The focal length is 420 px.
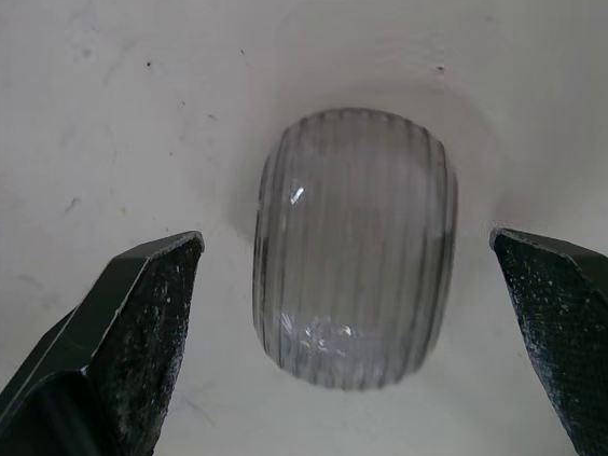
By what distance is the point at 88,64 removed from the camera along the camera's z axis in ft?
0.371

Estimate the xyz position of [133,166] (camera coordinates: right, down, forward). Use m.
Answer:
(-0.047, -0.017, 0.117)

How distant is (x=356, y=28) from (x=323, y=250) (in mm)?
57

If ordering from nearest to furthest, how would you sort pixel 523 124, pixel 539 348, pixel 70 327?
1. pixel 70 327
2. pixel 539 348
3. pixel 523 124

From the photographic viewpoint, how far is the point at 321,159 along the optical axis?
0.087 m

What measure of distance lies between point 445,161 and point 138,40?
8.5cm

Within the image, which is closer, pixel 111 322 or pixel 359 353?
pixel 111 322

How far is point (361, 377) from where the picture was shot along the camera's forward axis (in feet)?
0.296

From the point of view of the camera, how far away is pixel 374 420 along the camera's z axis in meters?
0.123

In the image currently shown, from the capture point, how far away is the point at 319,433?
126 mm

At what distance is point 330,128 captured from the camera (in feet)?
0.293

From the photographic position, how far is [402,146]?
88mm

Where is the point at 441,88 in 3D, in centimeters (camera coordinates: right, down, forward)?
(3.4, -3.5, 10.4)

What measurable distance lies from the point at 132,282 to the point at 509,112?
0.310 ft

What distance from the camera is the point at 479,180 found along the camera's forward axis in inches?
4.22

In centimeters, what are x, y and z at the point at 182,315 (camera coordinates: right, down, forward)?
(-2.6, 1.8, 9.0)

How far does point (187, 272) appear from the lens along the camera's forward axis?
9.4cm

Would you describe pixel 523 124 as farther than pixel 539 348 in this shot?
Yes

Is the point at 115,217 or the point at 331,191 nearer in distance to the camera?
the point at 331,191

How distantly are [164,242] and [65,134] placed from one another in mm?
53

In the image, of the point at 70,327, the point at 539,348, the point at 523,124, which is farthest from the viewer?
the point at 523,124

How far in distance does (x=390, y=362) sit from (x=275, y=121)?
0.065m

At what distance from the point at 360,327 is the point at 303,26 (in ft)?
0.241
